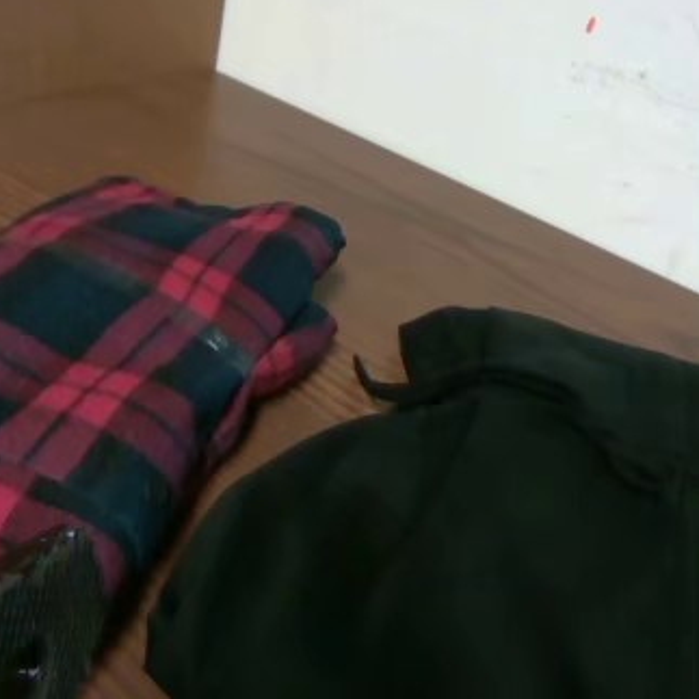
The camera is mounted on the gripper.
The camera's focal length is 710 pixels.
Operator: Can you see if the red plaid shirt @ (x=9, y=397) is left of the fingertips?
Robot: yes
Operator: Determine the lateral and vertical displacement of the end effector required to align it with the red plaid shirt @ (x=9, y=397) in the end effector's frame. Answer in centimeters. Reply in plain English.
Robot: To line the gripper up with the red plaid shirt @ (x=9, y=397) in its own frame, it should move 14 cm to the left and 6 cm down.
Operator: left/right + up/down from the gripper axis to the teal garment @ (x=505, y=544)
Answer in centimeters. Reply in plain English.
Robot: In the gripper's frame, pointing the fingers straight at the teal garment @ (x=505, y=544) calls for a shift of 3 cm to the right and 11 cm down.
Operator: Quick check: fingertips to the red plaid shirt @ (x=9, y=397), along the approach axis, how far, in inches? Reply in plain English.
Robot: The fingertips would draw level with the red plaid shirt @ (x=9, y=397) after a forward move of 5 in.
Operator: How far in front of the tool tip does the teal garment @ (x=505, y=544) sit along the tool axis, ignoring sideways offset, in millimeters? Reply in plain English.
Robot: The gripper's remaining advance to be level with the teal garment @ (x=505, y=544) is 118 mm.
